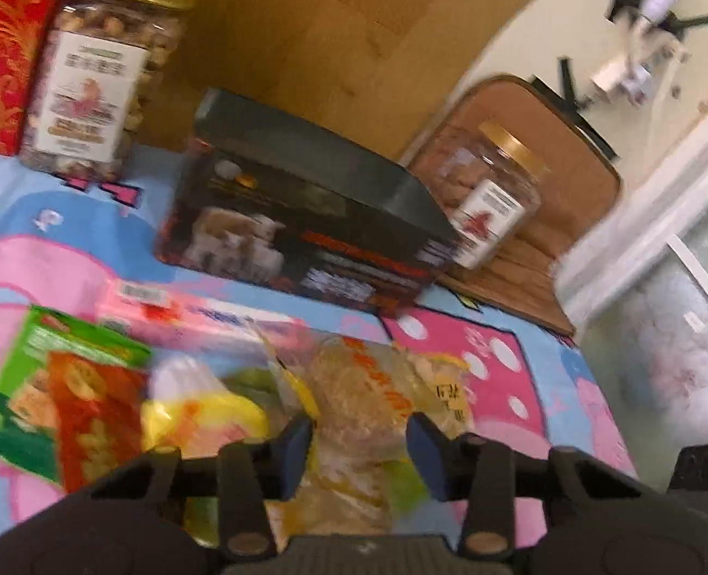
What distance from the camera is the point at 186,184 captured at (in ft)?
0.65

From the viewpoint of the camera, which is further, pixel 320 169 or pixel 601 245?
pixel 601 245

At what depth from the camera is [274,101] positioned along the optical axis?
37.0 cm

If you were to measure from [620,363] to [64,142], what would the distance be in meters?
0.74

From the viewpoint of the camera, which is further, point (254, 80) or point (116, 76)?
point (254, 80)

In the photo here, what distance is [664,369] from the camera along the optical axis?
475 millimetres

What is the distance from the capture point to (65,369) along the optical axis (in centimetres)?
12.1

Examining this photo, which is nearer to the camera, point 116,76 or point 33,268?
point 33,268

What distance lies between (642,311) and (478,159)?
1.334ft

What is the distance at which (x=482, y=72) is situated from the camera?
38.6cm

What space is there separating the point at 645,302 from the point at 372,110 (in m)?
0.51

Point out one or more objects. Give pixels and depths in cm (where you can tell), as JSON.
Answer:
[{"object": "black box", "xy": [303, 216], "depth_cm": 23.0}, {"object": "yellow cup lid", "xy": [205, 417]}, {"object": "pink box", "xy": [178, 314], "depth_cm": 17.9}]

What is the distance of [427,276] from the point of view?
0.29 metres

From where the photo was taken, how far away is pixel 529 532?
0.23 meters

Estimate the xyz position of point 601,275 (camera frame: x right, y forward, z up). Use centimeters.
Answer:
(41.8, 59.2, 2.9)

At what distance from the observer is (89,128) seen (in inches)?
8.23

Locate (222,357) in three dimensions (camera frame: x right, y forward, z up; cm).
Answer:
(-6.7, 19.7, -3.5)

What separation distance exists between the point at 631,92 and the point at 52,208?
1.854 feet
